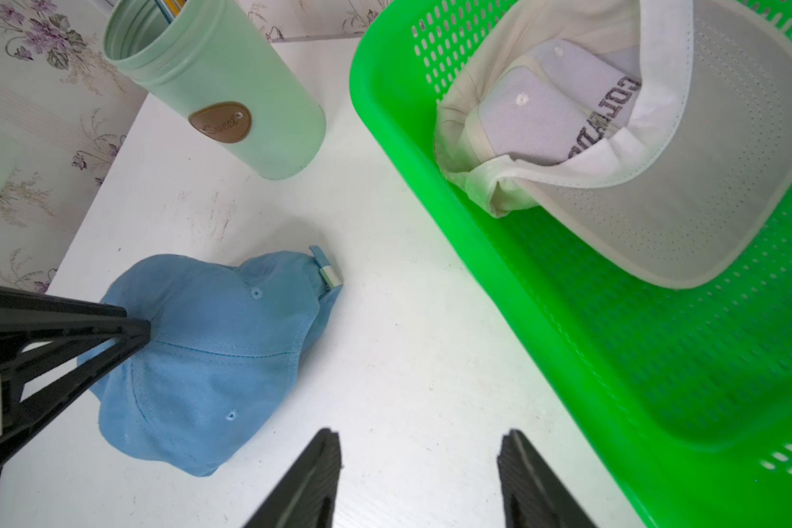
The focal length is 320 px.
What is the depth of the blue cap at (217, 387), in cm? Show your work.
Actual span ≈ 13.3 cm
Edges: (211, 263), (222, 462)
Span in the image = √((222 - 211)² + (462 - 263)²) = 199 px
Depth = focal length × actual span / span in the image = 320 × 13.3 / 199 = 21.4 cm
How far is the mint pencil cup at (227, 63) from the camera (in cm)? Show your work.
Actual span ≈ 9.5 cm
Edges: (185, 118), (255, 27)
Span in the image = √((255 - 185)² + (118 - 27)²) = 115 px
Depth = focal length × actual span / span in the image = 320 × 9.5 / 115 = 26.4 cm
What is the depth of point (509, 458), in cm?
9.1
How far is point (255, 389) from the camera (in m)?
0.221
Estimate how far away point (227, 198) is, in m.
0.389
